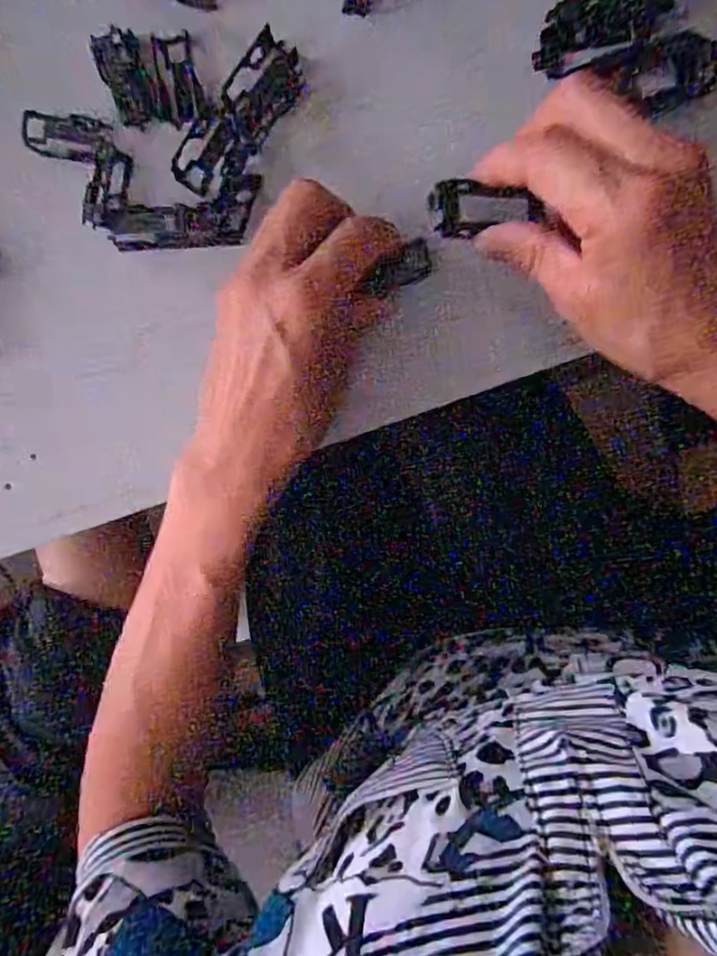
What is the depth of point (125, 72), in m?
0.284
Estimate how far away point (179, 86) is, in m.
0.285
